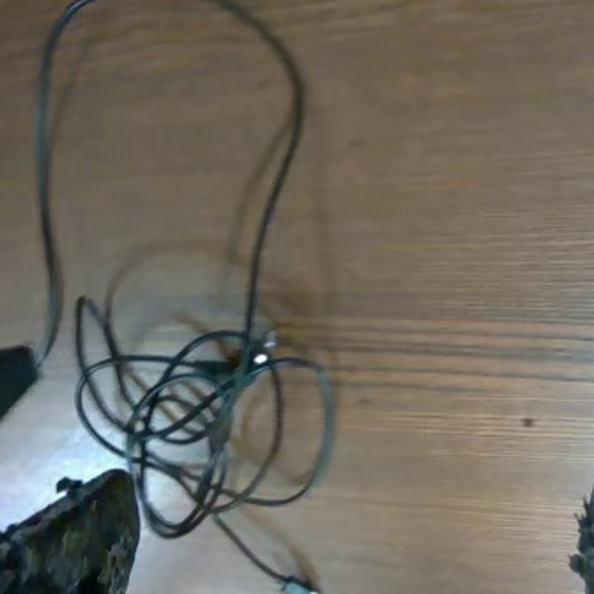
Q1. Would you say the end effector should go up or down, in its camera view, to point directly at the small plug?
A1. down

